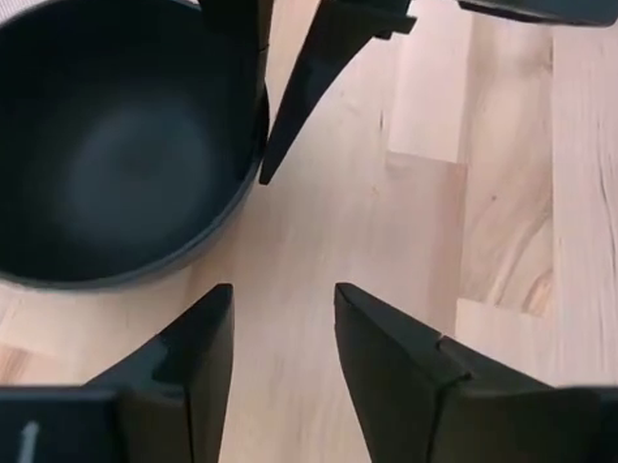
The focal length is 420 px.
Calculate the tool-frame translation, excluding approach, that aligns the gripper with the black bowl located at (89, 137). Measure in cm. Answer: Shift 9.6 centimeters left and 2.6 centimeters up.
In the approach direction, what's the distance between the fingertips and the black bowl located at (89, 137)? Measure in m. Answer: 0.132 meters from the fingertips.
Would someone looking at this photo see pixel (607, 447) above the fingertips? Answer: No.
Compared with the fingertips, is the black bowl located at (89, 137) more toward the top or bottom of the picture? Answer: The black bowl located at (89, 137) is closer to the top edge than the fingertips.
